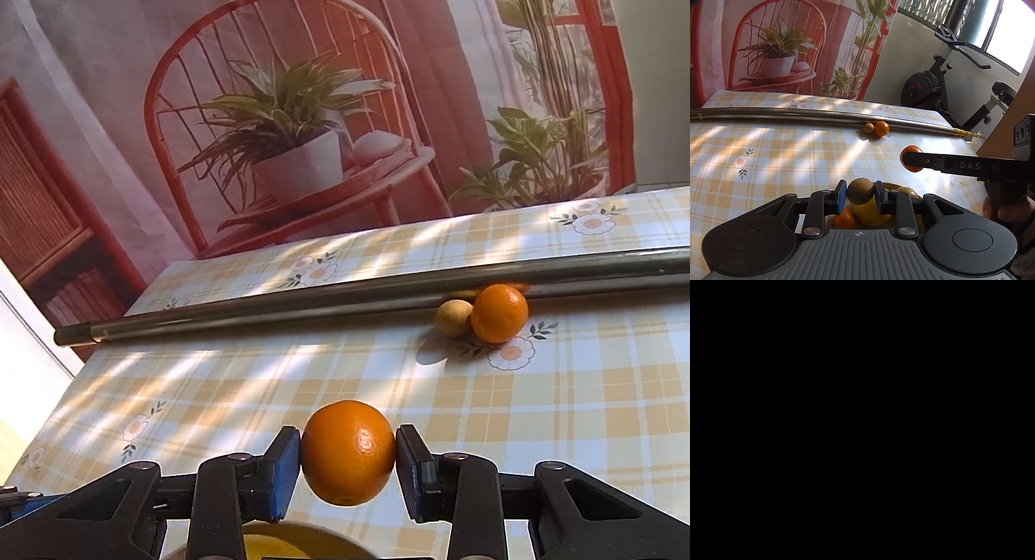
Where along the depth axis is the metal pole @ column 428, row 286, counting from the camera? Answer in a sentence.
From where the picture was taken, the metal pole @ column 428, row 286 is about 31.1 cm away.
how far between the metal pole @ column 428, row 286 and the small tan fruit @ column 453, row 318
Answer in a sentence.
Between the metal pole @ column 428, row 286 and the small tan fruit @ column 453, row 318, the distance is 3.7 cm.
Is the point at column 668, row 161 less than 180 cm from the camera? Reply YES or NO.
YES
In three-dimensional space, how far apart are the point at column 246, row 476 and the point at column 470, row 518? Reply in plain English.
Straight-line distance, the point at column 246, row 476 to the point at column 470, row 518: 5.2 cm.
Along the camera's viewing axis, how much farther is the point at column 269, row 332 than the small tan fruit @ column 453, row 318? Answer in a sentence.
The camera's distance to the point at column 269, row 332 is greater than its distance to the small tan fruit @ column 453, row 318 by 10.4 cm.
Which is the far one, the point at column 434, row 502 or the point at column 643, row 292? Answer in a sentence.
Comparing the point at column 434, row 502 with the point at column 643, row 292, the object at greater depth is the point at column 643, row 292.
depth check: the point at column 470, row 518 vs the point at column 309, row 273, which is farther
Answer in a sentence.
Of the point at column 470, row 518 and the point at column 309, row 273, the camera is farther from the point at column 309, row 273.
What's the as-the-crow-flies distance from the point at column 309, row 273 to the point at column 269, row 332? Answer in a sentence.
The vector from the point at column 309, row 273 to the point at column 269, row 332 has a length of 8.6 cm.
